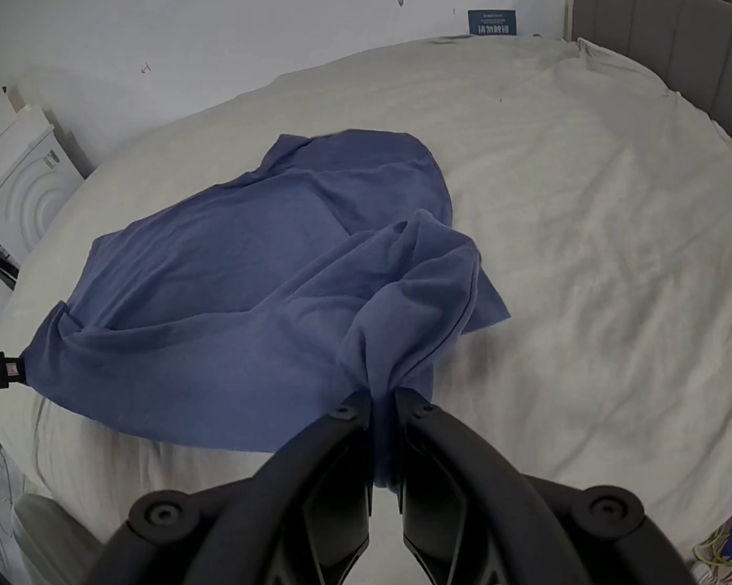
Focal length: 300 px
farther from camera: the point at (546, 314) or the point at (239, 37)? Reply in plain English.
Answer:
The farther one is the point at (239, 37).
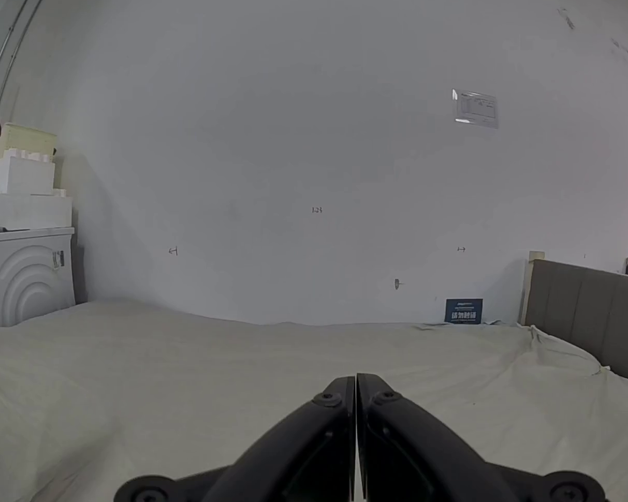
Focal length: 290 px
farther from camera: the point at (444, 100) or the point at (114, 162)? Reply in plain English.
Answer:
The farther one is the point at (114, 162).
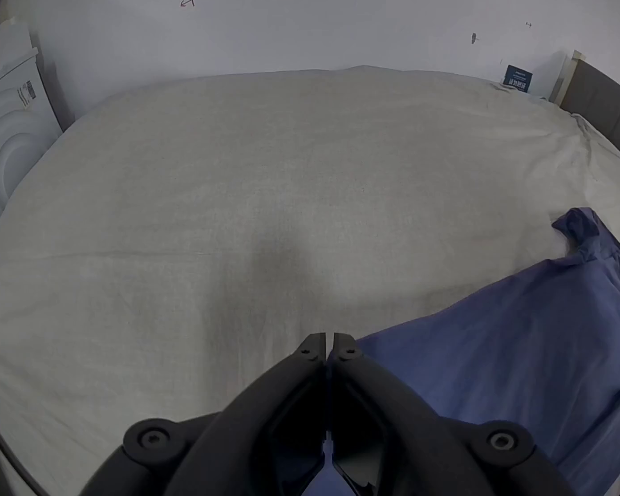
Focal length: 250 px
farther from camera: the point at (502, 232) or the point at (111, 284)? Reply in plain English.
Answer:
The farther one is the point at (502, 232).
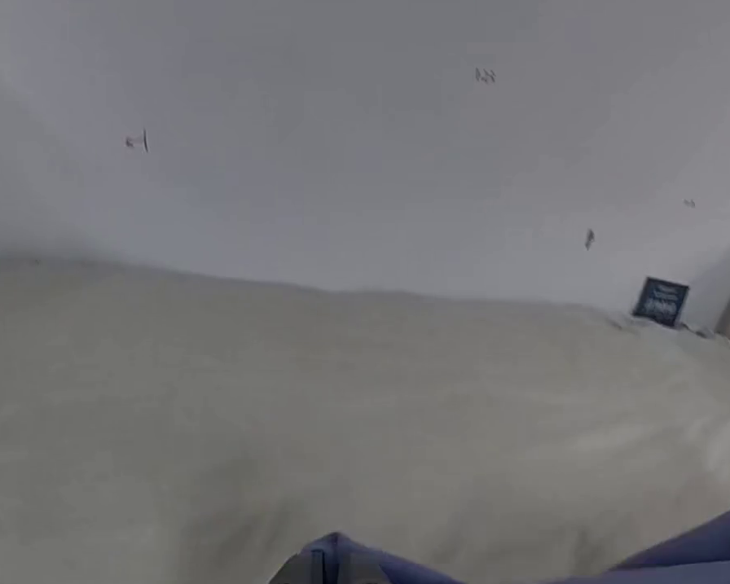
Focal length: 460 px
farther from camera: the point at (358, 414) or the point at (183, 568)? Reply in plain English.
Answer:
The farther one is the point at (358, 414).
